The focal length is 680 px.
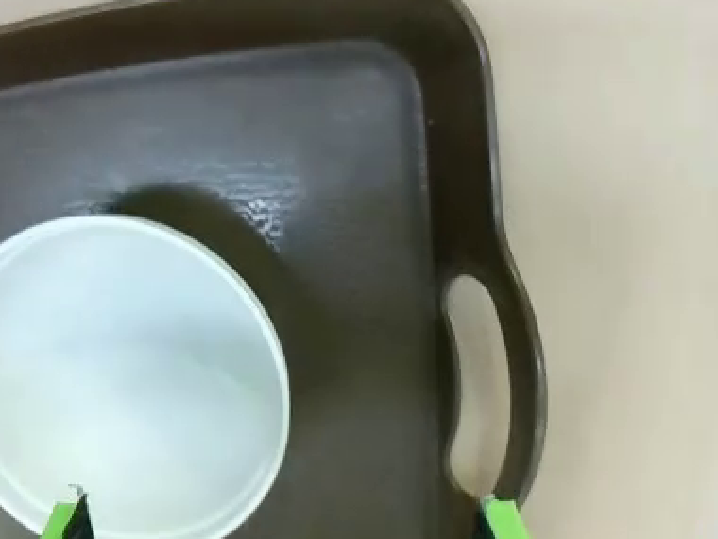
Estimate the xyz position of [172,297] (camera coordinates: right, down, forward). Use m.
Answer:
(-0.066, 0.010, 0.240)

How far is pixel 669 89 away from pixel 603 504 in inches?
6.75

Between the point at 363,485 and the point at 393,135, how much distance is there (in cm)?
13.5

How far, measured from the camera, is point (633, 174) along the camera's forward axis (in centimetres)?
24.5

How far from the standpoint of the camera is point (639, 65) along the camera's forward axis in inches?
9.31

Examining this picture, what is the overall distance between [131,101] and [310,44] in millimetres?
67

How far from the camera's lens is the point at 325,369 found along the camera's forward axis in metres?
0.254

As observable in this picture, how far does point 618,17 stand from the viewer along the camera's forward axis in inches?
9.17

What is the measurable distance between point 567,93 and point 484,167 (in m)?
0.051

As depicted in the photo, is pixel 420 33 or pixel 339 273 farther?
pixel 339 273

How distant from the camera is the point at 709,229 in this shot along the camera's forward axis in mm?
250

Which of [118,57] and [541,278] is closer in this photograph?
[118,57]

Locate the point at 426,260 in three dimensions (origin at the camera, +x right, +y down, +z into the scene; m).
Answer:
(0.024, -0.004, 0.248)

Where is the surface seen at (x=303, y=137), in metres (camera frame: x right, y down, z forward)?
(-0.019, -0.046, 0.237)

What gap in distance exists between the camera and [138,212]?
23.9 centimetres

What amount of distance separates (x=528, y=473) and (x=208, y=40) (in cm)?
18.6

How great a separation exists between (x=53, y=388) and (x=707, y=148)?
26.7 centimetres

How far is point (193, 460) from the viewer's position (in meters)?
0.244

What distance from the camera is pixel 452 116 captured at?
227 millimetres

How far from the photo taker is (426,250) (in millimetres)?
247
